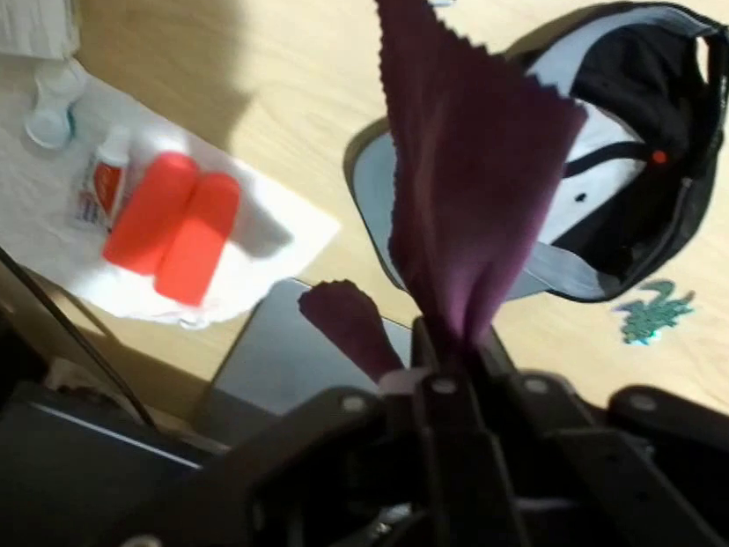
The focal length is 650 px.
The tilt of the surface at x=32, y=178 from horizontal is 1 deg.
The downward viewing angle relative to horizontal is 57 deg.
